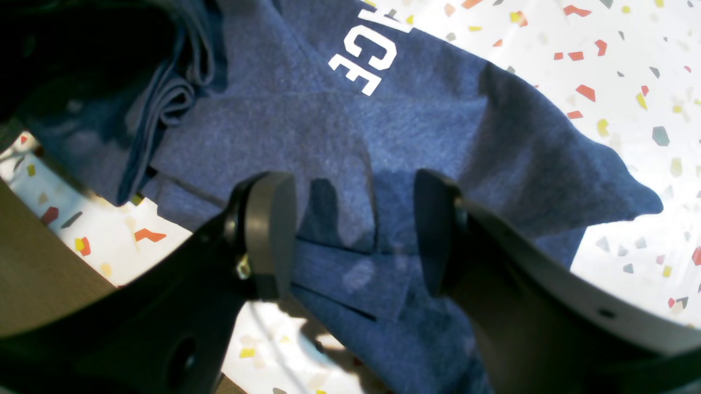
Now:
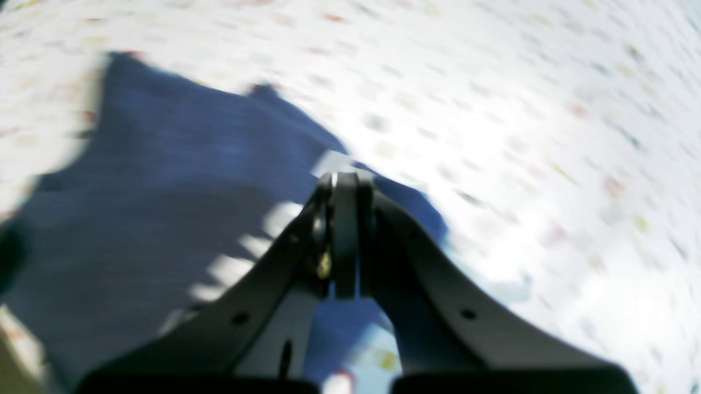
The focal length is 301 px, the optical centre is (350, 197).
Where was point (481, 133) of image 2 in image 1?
out of view
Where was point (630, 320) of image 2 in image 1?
[536, 51]
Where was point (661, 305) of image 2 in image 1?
[565, 37]
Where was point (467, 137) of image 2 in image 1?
out of view
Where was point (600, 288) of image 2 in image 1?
[507, 28]
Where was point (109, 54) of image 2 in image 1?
out of view
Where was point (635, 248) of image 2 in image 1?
out of view
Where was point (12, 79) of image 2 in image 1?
out of view
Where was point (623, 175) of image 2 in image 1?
out of view
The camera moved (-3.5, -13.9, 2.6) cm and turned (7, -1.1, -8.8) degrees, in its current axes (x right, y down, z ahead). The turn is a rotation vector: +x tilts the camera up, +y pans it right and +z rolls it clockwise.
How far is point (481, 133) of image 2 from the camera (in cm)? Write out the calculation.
Match in image 1: out of view, so can't triangulate
Depth: about 23.2 cm
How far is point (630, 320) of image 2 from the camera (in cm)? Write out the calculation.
Match in image 1: (536, 51)
Lens distortion: small
Without the rotation = (536, 51) rotated by (-7, 1.1, 8.8) degrees = (552, 121)
Shift in y = 121 - 320 = -199 px
Pixels from centre = 121 - 197 = -76 px
Depth = (focal length * move down - pixels from centre * move ahead) / shift = (301 * (-13.9) - (-76) * 2.6) / (-199) = (-4183.9 - (-197.6)) / (-199) = -3986.3 / (-199) = 20.0 cm
